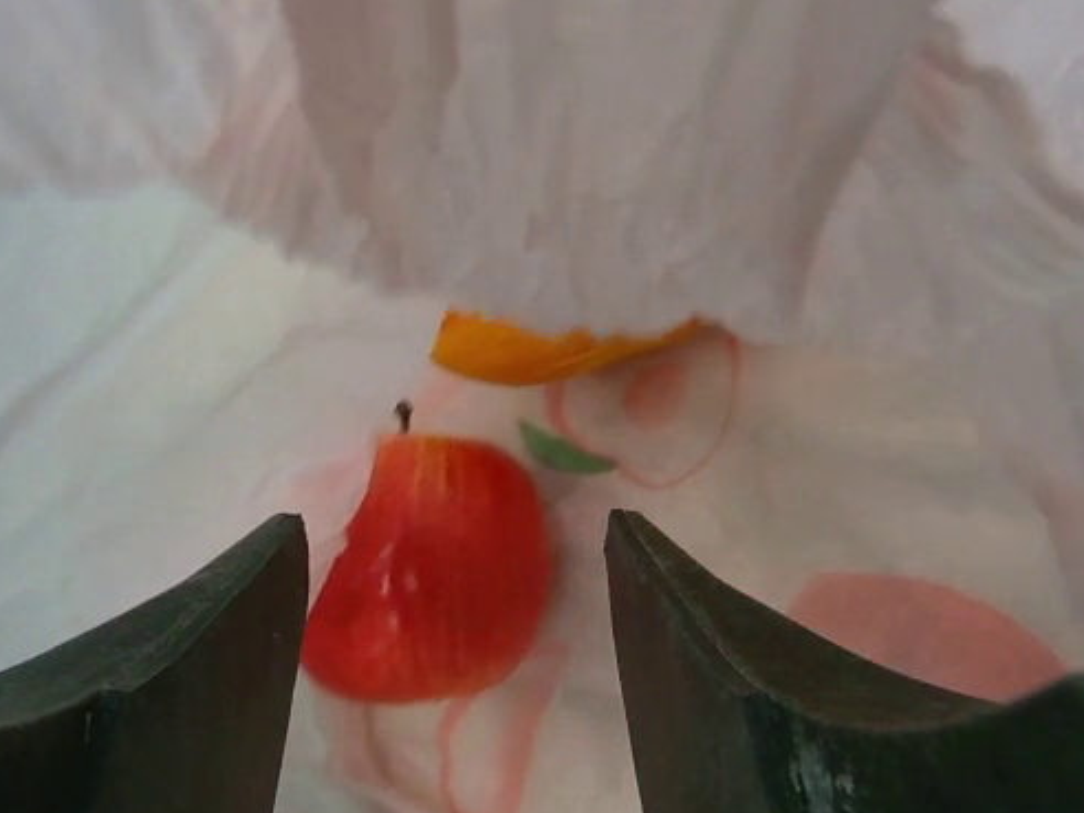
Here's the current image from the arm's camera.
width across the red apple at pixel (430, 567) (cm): 5.7
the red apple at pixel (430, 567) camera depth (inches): 8.2
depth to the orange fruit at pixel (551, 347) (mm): 236
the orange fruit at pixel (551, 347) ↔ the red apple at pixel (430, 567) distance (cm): 6.9
